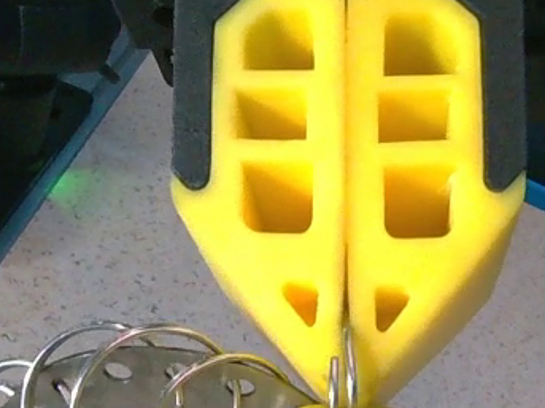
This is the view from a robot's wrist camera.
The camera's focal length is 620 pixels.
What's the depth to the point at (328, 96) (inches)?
Approximately 3.5 inches.
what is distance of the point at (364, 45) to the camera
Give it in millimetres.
That's 91 millimetres.
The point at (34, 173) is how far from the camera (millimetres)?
Looks like 414 millimetres.
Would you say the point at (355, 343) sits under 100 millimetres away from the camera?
yep
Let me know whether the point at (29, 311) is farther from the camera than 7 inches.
yep
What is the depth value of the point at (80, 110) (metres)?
Looks like 0.483 metres.
